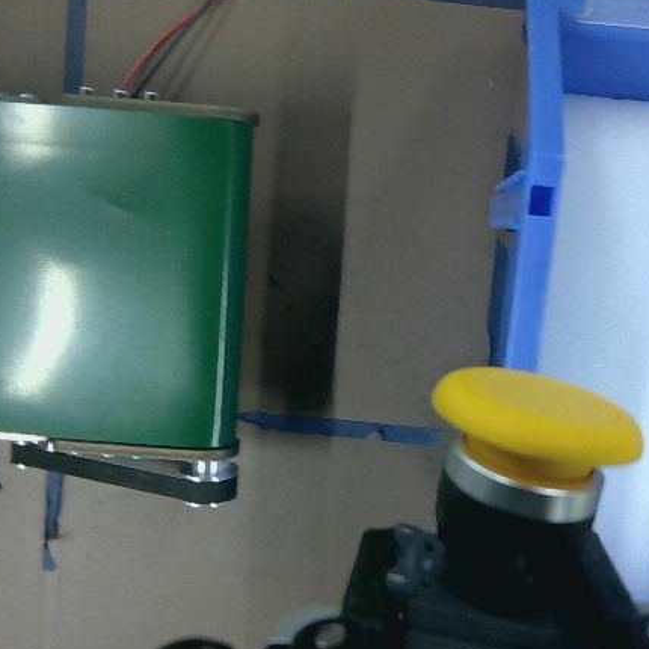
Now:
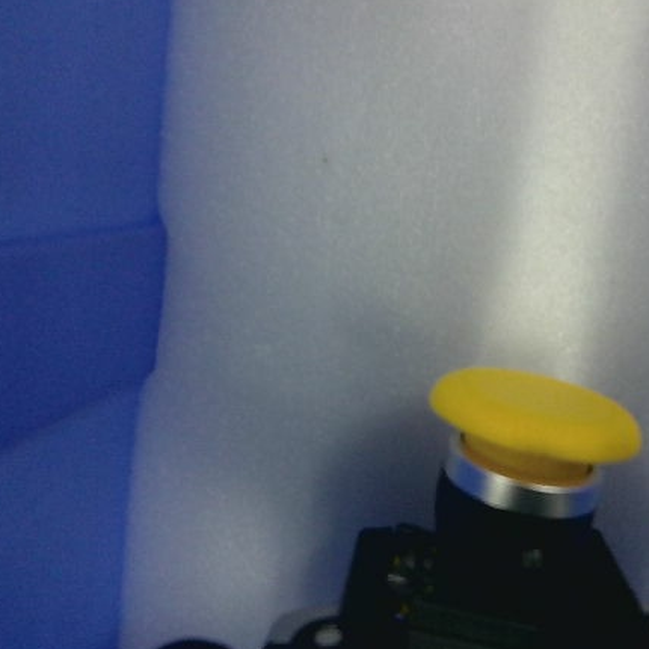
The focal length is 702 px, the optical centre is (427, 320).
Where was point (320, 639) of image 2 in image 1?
on the gripper
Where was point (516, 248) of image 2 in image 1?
out of view
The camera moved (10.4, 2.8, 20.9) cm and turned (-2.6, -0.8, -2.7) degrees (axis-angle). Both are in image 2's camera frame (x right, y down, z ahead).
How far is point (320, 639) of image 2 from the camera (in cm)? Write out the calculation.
Match in image 1: it moves with the camera, so can't triangulate
Depth ≈ 11.6 cm
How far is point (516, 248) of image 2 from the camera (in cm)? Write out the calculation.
Match in image 1: out of view, so can't triangulate
Depth ≈ 15.6 cm
